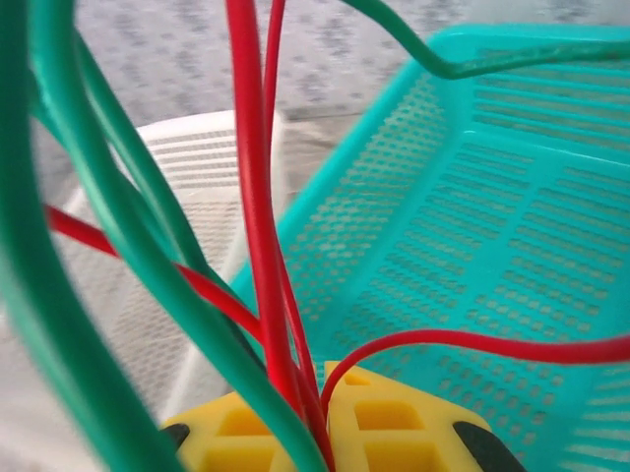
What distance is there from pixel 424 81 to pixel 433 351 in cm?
24.7

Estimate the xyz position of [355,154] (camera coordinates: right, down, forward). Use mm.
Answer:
(34, -70, 332)

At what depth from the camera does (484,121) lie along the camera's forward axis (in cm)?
40.0

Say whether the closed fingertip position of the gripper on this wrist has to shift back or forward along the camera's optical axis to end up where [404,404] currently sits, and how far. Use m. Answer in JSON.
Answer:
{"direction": "back", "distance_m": 0.023}

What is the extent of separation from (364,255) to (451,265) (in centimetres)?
8.0

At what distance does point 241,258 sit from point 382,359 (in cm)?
14.5

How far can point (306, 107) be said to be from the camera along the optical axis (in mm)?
549

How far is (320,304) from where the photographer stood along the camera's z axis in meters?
0.35

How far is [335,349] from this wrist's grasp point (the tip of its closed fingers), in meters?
0.26

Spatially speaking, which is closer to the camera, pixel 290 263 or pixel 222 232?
pixel 290 263

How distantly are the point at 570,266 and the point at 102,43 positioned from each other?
65.4cm

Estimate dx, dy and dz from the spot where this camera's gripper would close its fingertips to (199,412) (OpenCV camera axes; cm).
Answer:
(-2.2, -0.4, -2.5)

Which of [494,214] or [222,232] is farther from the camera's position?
[222,232]

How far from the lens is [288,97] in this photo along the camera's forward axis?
1.786ft

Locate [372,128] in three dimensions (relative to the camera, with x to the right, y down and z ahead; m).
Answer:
(0.049, -0.095, 0.337)

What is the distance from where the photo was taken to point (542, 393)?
0.882ft

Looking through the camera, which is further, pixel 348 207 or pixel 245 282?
pixel 348 207

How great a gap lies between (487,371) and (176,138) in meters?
0.41

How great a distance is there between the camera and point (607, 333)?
0.27 metres

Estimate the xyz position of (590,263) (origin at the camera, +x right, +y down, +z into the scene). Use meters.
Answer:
(0.218, 0.021, 0.303)

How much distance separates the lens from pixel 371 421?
7.3 centimetres

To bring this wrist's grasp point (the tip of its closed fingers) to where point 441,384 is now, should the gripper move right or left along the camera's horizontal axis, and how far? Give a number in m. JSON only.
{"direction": "right", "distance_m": 0.096}

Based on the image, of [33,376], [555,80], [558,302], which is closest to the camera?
[558,302]

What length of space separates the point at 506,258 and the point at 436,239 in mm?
63

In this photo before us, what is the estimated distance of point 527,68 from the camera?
13.26 inches

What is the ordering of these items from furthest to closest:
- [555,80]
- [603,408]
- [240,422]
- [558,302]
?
[555,80], [558,302], [603,408], [240,422]

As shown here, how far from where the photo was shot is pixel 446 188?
0.39 meters
